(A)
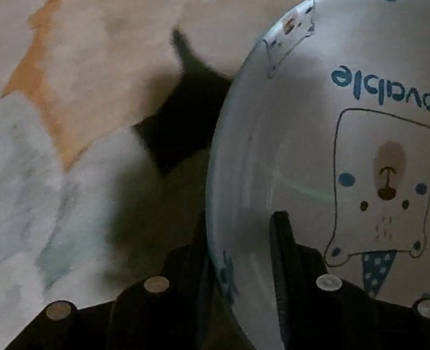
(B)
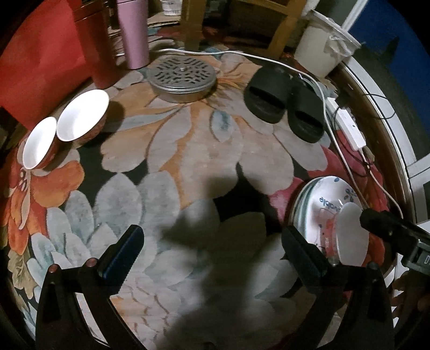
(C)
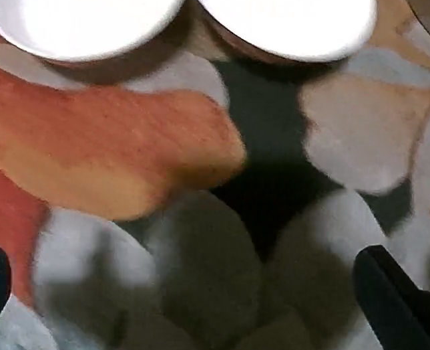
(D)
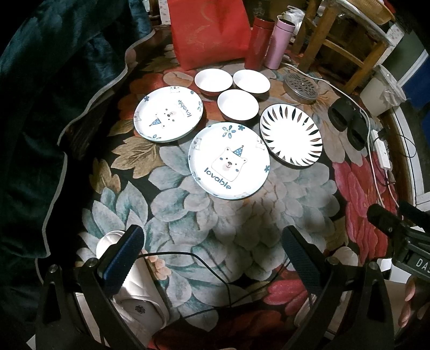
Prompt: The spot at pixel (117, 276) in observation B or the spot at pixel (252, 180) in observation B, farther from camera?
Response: The spot at pixel (252, 180) in observation B.

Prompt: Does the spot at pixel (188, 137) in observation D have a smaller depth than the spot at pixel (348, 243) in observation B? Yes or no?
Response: No.

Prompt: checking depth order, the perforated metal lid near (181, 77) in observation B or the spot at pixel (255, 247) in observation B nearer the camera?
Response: The spot at pixel (255, 247) in observation B.

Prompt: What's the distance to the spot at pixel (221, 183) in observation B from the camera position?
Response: 9.8 inches.

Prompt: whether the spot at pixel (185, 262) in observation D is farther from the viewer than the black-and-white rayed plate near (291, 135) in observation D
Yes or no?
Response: No.

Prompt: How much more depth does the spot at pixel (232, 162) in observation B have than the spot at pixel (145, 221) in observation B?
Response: 2.1 inches.

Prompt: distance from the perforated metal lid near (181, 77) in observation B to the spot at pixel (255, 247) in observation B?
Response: 12.7 inches.

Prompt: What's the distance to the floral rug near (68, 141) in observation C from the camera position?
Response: 8.4 inches.

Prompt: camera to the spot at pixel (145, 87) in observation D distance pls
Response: 17.8 inches.

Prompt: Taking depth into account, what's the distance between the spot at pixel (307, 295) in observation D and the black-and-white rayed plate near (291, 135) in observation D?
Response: 18.0 inches.

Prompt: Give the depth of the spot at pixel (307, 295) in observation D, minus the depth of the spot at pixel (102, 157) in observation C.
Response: 3.7 inches.

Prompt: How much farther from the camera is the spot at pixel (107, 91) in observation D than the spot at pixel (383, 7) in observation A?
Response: 12.4 inches.

